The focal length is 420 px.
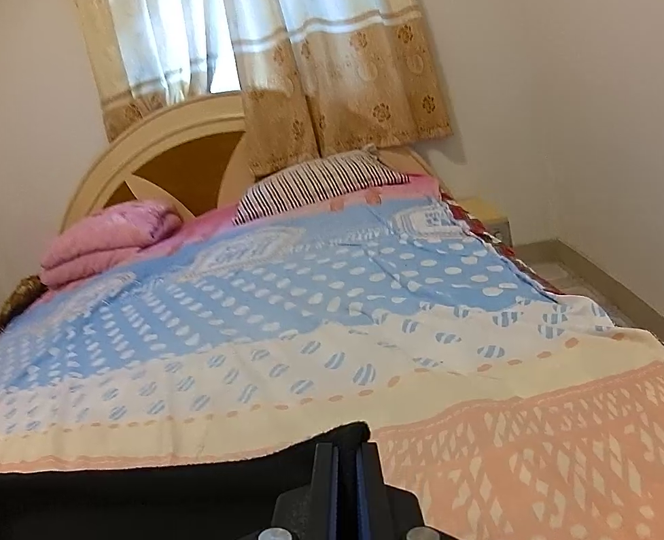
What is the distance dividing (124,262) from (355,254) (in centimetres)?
92.6

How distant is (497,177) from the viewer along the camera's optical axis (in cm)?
174.8

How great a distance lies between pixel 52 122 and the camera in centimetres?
166.8

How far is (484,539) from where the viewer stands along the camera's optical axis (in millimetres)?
199

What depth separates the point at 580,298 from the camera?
0.455 m

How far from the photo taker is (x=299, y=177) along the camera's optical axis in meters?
1.492

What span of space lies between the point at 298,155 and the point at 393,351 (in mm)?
1348

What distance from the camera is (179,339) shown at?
68.2 cm

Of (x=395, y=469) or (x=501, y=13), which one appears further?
(x=501, y=13)

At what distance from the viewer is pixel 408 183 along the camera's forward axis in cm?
142.7

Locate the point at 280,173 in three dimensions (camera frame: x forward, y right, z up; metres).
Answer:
(1.578, -0.196, 0.376)

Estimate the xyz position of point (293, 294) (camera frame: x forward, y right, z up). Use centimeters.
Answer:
(72.5, -6.6, -4.1)

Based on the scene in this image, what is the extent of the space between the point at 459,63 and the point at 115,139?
153.2 cm

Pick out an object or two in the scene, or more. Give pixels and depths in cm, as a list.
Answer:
- striped pillow [323,181]: 146.9 cm

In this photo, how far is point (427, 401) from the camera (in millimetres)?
362

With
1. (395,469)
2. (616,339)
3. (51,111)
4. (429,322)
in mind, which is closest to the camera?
(395,469)

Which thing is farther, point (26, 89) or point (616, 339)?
point (26, 89)

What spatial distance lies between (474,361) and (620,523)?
23.7cm
